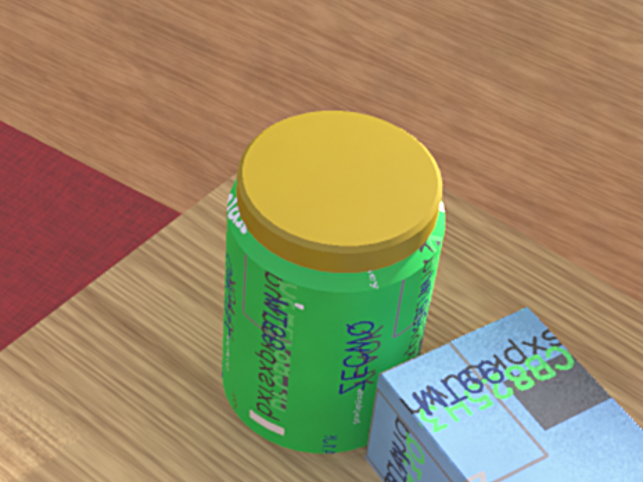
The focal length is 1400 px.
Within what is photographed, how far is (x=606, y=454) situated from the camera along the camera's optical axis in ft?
1.813

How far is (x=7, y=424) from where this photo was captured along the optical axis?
61.4cm

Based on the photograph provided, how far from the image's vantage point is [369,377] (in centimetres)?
57.7

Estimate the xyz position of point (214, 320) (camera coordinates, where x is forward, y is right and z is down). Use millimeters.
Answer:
(665, -51, 38)

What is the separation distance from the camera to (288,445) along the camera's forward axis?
1.995 ft

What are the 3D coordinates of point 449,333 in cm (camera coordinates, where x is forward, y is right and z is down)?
(67.1, 6.1, 4.4)

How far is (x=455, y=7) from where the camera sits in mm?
986

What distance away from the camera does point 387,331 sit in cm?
55.9

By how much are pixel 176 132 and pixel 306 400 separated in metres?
0.688

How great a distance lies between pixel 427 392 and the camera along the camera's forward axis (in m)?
0.567

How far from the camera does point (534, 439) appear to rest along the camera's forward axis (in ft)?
1.821

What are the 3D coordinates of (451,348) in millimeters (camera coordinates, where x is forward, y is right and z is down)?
(584, 54, 45)

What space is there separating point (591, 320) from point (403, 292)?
0.553 feet

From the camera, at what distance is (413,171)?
0.554 m
